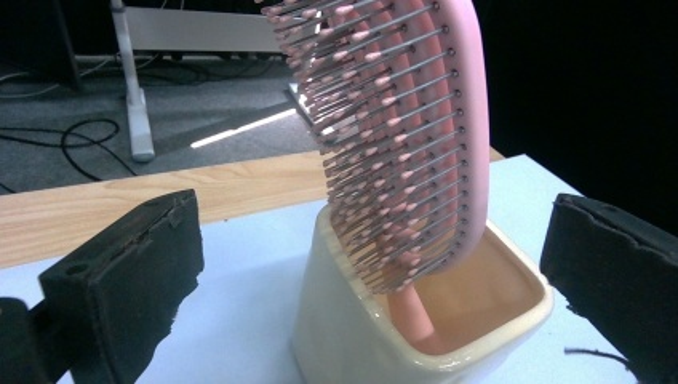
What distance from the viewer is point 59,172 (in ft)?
3.679

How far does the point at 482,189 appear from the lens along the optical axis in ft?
0.300

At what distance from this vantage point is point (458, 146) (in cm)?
8.5

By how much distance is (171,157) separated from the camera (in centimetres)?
127.6

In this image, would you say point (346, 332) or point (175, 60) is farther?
point (175, 60)

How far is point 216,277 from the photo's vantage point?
0.777 ft

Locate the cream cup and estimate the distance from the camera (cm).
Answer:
(344, 319), 13.0 cm

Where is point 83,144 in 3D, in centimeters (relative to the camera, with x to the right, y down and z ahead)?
(-91.2, -17.0, 123.6)

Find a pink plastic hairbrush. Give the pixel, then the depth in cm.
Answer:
[400,152], 8.8 cm

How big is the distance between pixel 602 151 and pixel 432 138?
2.864 feet

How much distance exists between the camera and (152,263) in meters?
0.069

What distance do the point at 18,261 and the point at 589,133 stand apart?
958 millimetres

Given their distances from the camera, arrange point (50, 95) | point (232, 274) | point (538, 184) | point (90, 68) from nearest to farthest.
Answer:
point (232, 274) → point (538, 184) → point (50, 95) → point (90, 68)

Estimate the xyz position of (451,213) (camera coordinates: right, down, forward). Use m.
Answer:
(0.032, 0.006, 0.096)

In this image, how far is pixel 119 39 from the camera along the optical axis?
4.078 feet

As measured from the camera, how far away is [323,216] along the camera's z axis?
0.146m

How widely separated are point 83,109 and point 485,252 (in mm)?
1681

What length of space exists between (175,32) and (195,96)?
32.6 centimetres

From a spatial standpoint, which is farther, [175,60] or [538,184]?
[175,60]
